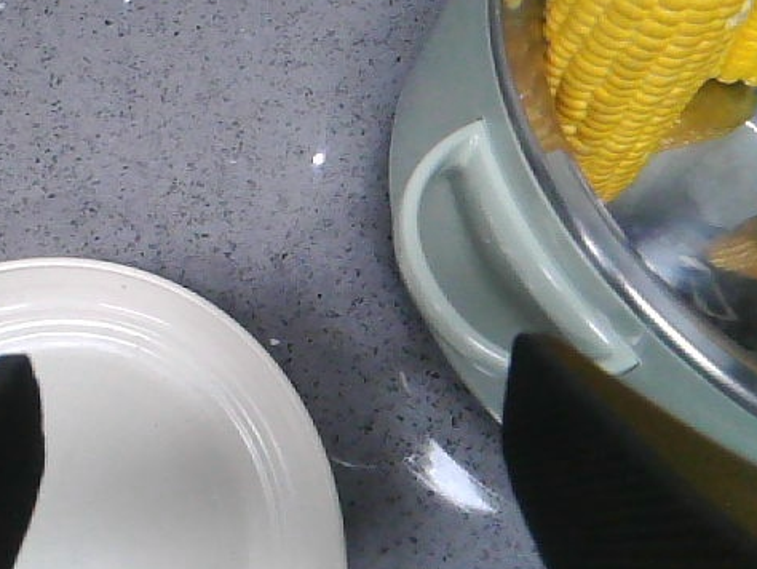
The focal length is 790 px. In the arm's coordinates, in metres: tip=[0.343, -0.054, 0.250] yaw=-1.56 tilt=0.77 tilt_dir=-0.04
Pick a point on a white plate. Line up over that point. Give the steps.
White plate: at (189, 497)
Where the gripper would land: (231, 466)
Gap right in the picture ≈ -0.014 m
Gap up in the picture ≈ -0.010 m
Picture right, in the arm's axes = (cos(yaw), sin(yaw)) = (cos(-1.56), sin(-1.56)) = (0.011, -1.000)
Picture up, in the arm's axes = (-sin(yaw), cos(yaw)) = (1.000, 0.011)
Move = gap right · picture right + gap up · picture up = -0.014 · (0.011, -1.000) + (-0.010) · (1.000, 0.011) = (-0.010, 0.014) m
Target = tip + move = (0.343, -0.054) + (-0.010, 0.014) = (0.333, -0.040) m
Length of the move = √((-0.010)² + 0.014²) = 0.017 m
Lined up to begin with (within 0.02 m)? 0.017 < 0.02, so yes
